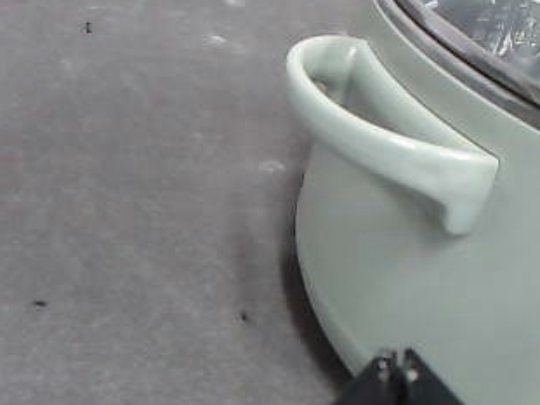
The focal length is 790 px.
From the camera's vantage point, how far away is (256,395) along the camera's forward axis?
28.2 centimetres

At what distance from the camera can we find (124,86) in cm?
44.9

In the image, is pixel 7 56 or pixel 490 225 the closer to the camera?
pixel 490 225

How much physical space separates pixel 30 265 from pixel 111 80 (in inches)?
6.21

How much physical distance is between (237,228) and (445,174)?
0.556 ft

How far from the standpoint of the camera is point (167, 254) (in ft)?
1.108

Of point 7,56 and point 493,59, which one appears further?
point 7,56

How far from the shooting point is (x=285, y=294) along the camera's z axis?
0.328 m

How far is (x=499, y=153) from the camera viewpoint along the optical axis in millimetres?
201

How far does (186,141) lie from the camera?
0.414 metres

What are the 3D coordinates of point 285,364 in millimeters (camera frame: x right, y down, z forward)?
(6, 60, 295)

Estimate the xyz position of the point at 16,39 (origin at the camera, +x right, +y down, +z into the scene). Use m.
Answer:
(-0.139, -0.091, 0.471)

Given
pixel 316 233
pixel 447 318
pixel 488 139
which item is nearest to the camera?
pixel 488 139

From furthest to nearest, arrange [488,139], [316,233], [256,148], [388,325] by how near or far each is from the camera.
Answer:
[256,148] → [316,233] → [388,325] → [488,139]

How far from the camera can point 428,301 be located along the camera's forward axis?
231 millimetres

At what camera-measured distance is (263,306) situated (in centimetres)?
32.0

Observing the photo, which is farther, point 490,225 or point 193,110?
point 193,110

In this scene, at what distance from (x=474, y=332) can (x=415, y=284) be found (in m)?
0.024

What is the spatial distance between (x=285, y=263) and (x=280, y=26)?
262 millimetres

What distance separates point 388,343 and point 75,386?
105mm

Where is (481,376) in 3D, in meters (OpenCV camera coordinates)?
(0.061, 0.051, 0.223)

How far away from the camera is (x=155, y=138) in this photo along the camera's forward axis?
1.345 ft
